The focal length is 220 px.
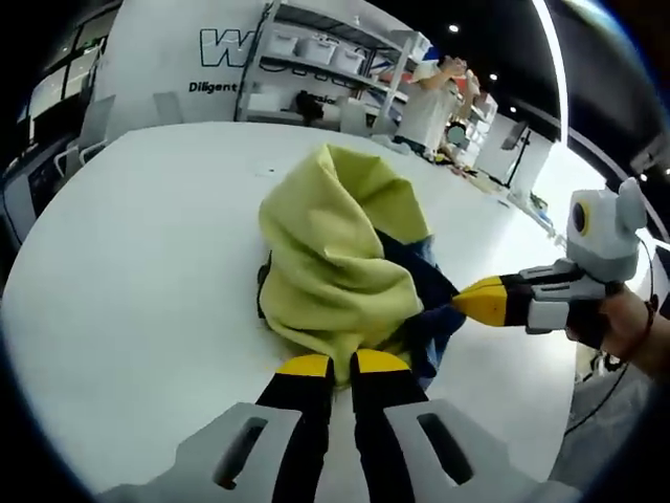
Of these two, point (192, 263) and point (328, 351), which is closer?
point (328, 351)

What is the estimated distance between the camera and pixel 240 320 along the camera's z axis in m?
0.138

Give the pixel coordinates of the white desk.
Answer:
[126,241]

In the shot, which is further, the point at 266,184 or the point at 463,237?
the point at 463,237

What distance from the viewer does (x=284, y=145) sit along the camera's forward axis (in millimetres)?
526

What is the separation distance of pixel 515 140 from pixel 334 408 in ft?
7.095

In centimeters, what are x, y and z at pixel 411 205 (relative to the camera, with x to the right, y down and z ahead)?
(4.8, -3.0, 14.0)

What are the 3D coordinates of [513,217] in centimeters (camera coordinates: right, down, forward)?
(85.8, -16.5, 84.1)

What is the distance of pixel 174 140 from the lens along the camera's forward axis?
0.407m

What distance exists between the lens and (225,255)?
7.10 inches

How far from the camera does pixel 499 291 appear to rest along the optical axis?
129 mm

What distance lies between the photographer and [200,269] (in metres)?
0.158

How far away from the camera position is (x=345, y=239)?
4.33 inches

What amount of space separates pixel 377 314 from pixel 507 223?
82.0 cm

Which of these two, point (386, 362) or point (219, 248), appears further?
point (219, 248)

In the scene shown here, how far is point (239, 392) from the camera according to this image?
10.0 centimetres

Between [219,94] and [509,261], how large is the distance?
8.628ft

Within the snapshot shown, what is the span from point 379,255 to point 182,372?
0.456ft
